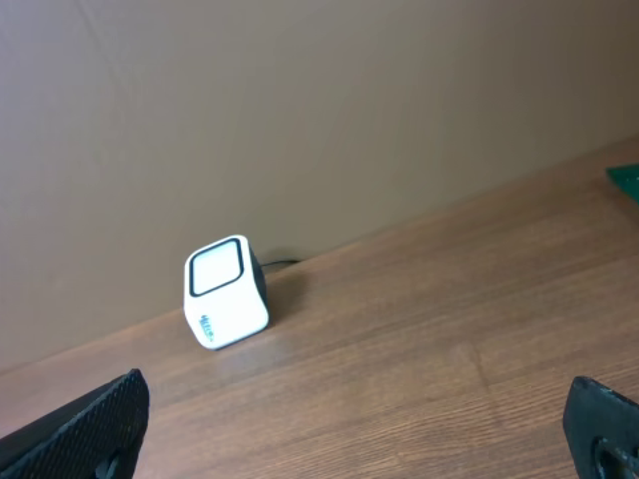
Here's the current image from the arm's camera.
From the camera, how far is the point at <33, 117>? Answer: approx. 57.5 centimeters
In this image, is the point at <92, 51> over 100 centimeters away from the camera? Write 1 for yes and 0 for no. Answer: 0
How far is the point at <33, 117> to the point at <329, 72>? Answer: approx. 37.9 centimeters
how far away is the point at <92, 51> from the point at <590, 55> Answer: approx. 63.0 centimeters
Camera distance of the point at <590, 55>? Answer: approx. 53.6 centimeters
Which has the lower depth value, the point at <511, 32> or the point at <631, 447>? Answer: the point at <631, 447>
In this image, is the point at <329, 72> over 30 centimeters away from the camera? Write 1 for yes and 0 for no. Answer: 1
